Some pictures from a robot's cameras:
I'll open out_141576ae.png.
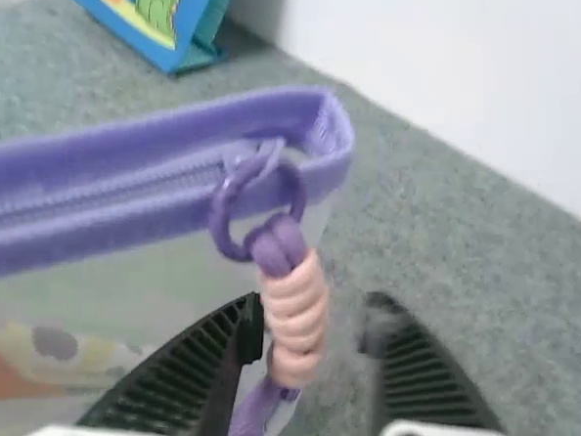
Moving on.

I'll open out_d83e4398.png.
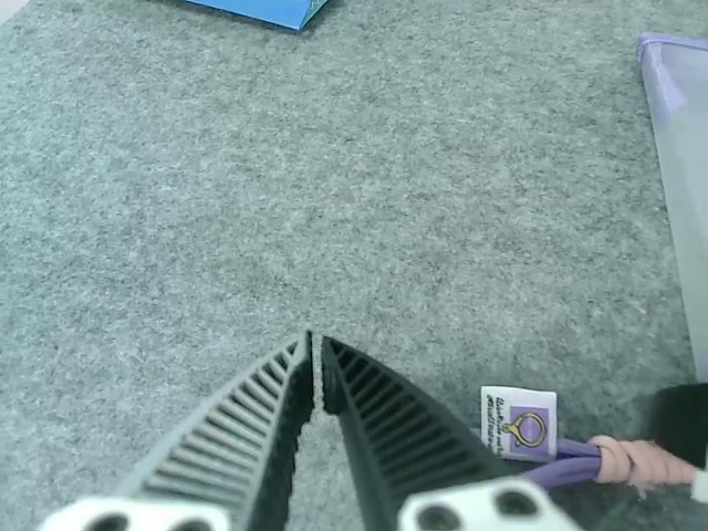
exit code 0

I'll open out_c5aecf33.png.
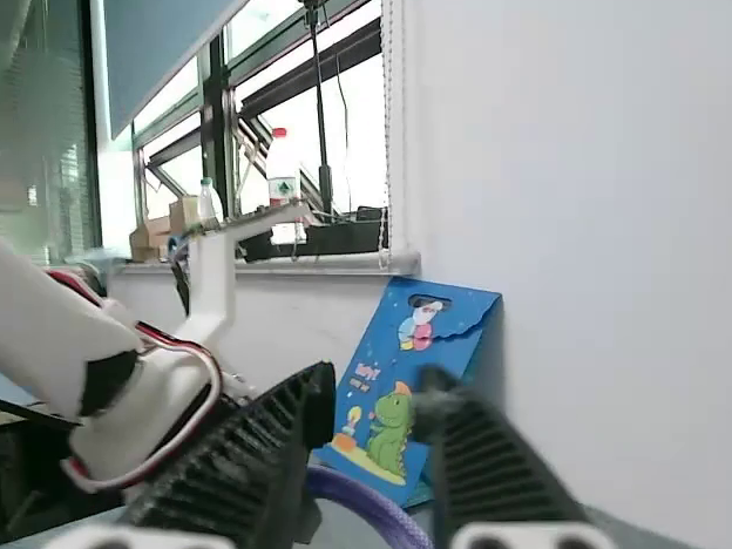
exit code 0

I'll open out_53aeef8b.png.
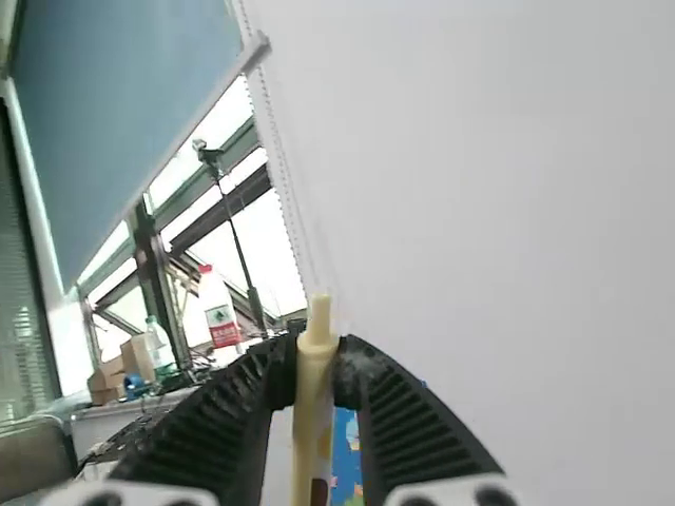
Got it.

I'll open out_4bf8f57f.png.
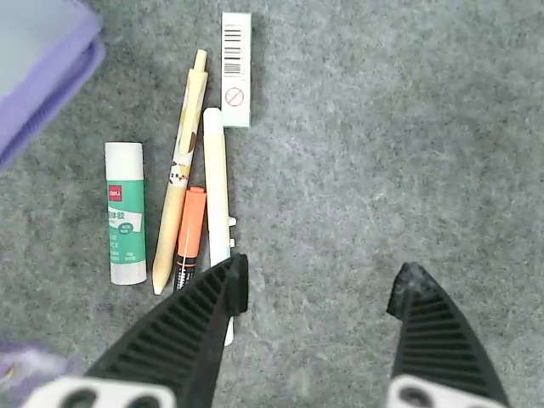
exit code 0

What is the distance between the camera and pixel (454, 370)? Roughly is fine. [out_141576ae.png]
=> About 9 cm
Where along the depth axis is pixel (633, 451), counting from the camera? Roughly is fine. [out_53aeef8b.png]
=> About 45 cm
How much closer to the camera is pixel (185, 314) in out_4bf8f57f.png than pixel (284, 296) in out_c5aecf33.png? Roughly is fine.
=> 90 cm
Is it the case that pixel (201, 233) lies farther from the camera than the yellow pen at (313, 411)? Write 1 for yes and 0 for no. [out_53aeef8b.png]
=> 1
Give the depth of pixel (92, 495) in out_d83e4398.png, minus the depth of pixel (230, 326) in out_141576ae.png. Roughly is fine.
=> 10 cm
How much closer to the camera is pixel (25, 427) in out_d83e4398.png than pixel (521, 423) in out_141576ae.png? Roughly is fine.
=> 5 cm
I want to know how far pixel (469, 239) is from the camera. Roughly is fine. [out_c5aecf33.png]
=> About 64 cm
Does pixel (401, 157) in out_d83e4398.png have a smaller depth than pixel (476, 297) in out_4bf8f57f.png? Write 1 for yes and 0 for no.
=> 0
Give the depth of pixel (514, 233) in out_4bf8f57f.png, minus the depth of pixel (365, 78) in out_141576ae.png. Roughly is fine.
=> -26 cm
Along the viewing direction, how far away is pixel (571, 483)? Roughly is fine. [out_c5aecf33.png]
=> About 55 cm
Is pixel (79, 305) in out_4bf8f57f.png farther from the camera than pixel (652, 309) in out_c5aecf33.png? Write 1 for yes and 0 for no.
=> 0
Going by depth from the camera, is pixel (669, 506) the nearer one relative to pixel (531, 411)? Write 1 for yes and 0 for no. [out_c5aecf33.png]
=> 1
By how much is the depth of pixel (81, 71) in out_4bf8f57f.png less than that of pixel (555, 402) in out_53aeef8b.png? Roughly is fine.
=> 29 cm
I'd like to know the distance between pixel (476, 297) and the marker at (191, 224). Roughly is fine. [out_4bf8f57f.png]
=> About 18 cm
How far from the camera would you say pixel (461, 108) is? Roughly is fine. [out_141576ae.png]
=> About 44 cm
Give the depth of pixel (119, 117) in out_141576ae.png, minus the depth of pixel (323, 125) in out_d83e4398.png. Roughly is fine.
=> 12 cm
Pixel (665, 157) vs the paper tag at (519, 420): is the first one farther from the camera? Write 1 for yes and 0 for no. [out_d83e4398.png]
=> 1
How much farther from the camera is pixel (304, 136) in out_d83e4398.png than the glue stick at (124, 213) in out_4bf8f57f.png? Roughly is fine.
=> 9 cm
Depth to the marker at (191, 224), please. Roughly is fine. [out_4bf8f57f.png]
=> About 22 cm
